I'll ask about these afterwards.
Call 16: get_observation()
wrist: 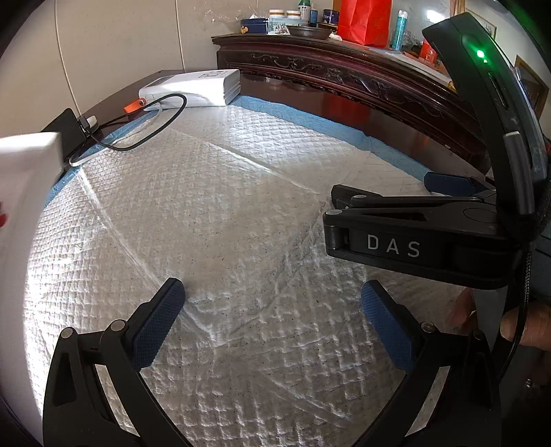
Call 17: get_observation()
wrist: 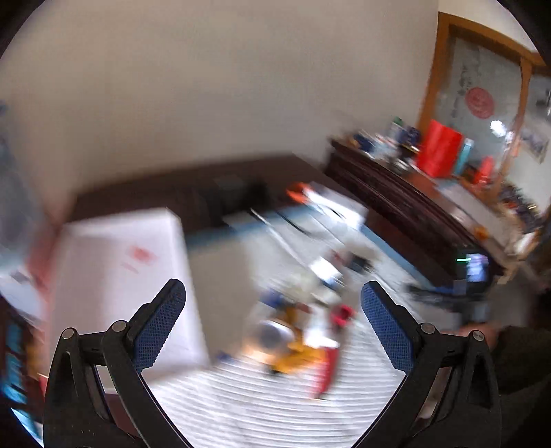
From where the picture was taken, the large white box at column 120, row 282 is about 26.6 cm away.
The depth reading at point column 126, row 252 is 31.6 cm.
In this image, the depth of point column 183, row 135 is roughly 60.3 cm.
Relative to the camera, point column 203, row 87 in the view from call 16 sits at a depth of 22.2 cm.
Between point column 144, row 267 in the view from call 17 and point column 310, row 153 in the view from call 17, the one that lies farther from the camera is point column 310, row 153 in the view from call 17.
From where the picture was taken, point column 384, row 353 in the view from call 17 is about 24.0 cm away.
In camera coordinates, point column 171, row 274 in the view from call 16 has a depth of 11.3 cm.
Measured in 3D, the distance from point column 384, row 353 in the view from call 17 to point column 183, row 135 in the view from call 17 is 75.3 cm.
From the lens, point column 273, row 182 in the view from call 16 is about 16.0 cm away.
